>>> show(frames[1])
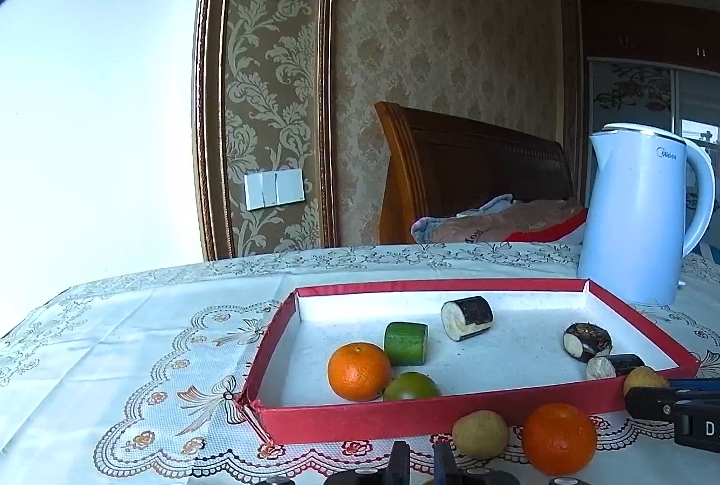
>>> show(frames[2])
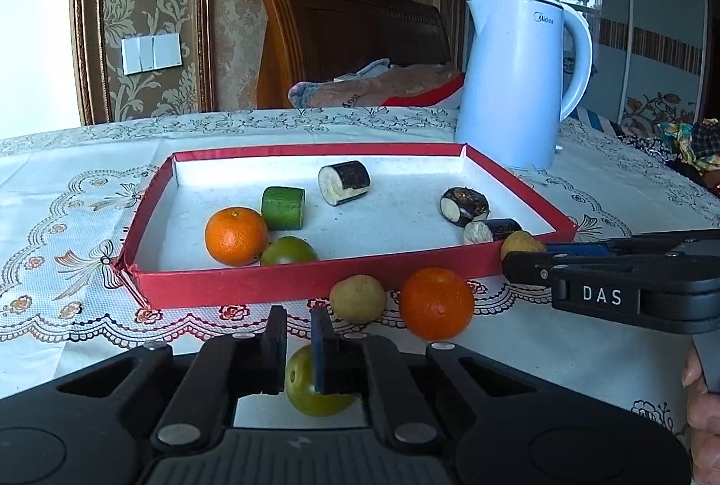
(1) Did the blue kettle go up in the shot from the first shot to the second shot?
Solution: yes
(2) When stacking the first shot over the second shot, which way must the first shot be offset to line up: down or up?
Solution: up
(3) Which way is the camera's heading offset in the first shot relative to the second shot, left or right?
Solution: left
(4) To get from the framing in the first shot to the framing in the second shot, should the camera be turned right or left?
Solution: right
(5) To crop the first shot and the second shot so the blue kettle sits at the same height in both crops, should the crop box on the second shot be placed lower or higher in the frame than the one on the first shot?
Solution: higher
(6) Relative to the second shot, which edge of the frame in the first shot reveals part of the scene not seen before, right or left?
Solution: left
